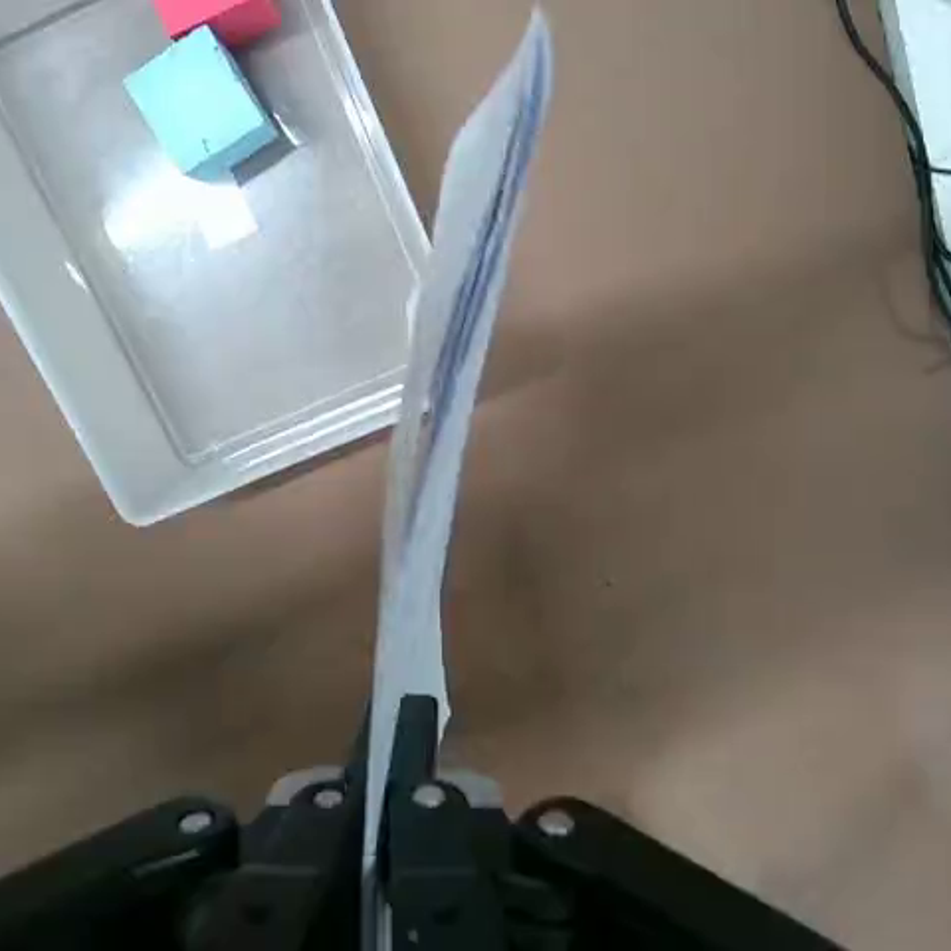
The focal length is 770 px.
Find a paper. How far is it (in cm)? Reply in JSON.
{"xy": [460, 296], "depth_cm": 12.0}
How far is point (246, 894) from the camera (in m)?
0.081
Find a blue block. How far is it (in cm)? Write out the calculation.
Location: (191, 94)
Edge pixels: (157, 135), (244, 80)
Size in the image = sqrt((244 - 157)**2 + (135 - 80)**2) = 103 px
Physical size ~ 6.0 cm
Distance = focal length * physical size / size in the image = 770 * 6.0 / 103 = 44.9 cm
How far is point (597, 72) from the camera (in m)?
0.503
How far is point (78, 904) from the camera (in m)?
0.087
